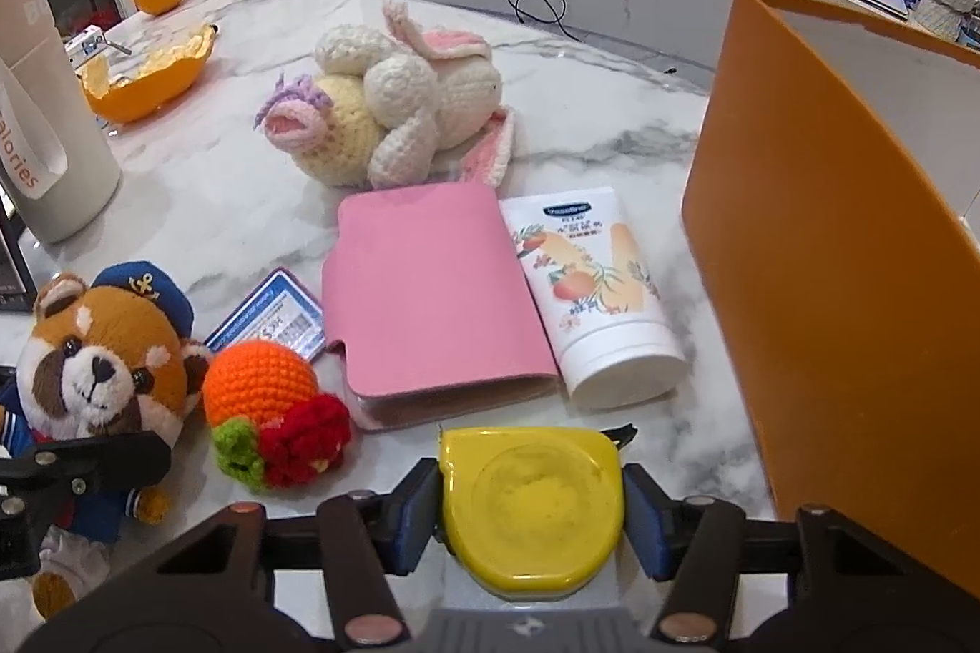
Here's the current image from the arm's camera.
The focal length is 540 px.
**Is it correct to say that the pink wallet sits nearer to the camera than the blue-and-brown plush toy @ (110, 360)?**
no

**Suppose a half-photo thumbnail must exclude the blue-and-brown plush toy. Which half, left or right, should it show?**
right

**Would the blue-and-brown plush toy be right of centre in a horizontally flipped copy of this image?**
yes

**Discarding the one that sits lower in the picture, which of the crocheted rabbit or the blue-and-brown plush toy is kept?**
the crocheted rabbit

